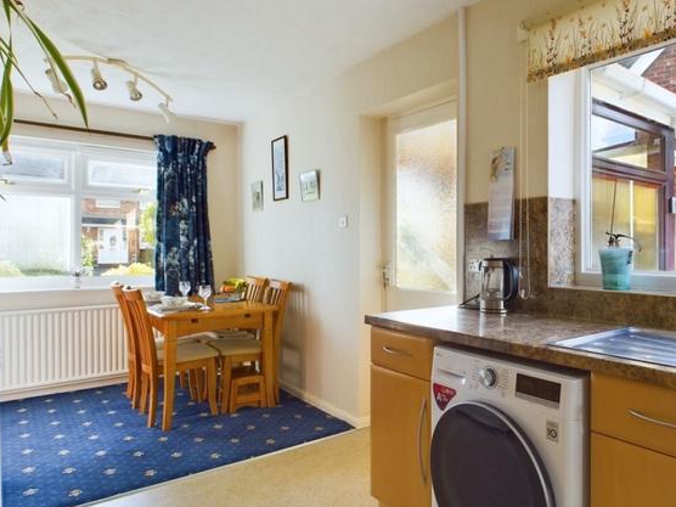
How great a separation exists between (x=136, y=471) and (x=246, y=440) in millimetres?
589

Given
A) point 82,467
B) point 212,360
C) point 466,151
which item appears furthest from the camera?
point 212,360

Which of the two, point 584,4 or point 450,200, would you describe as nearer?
point 584,4

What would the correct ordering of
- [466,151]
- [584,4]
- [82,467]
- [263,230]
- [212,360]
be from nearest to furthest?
[584,4] → [466,151] → [82,467] → [212,360] → [263,230]

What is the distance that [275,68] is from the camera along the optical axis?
3.56m

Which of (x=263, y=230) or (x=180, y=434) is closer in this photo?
(x=180, y=434)

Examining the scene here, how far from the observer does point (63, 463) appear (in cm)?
313

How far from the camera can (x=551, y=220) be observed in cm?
205

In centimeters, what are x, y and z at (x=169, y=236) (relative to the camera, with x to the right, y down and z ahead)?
(-140, -15, 488)

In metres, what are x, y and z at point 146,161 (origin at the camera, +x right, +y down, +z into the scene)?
(-1.63, -0.83, 5.03)

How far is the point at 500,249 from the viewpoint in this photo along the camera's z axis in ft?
7.47

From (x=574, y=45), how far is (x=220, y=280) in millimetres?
4093

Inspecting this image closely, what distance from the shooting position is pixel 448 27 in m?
2.61

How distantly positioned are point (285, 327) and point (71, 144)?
2.32 meters

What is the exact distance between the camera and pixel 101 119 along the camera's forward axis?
474cm

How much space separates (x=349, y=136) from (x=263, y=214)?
1563 millimetres

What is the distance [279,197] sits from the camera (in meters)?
4.40

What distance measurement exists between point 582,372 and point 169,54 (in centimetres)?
303

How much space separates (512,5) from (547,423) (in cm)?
181

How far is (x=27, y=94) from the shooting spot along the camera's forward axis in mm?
4492

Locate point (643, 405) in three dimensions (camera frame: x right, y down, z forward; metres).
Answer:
(0.75, 0.37, 1.17)

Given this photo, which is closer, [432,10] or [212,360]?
[432,10]

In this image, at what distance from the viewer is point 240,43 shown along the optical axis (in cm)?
315
